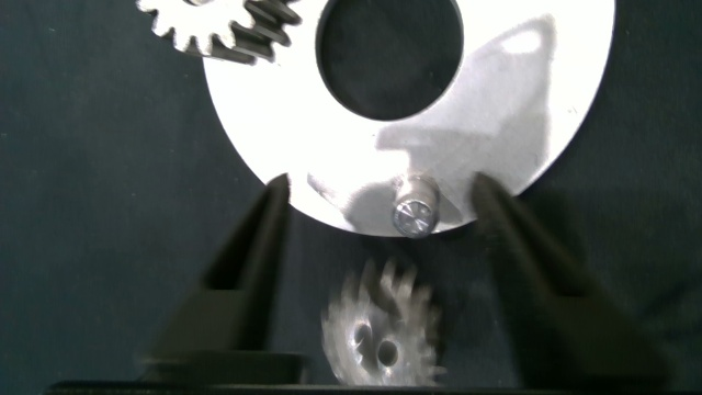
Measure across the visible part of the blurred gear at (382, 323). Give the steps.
Physical span ≈ 4.8 cm
Opposite edges: (321, 323), (439, 323)
Span in the image = 439 - 321 = 118 px
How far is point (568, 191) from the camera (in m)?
0.12
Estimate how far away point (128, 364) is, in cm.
18.3
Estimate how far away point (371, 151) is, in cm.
12.5
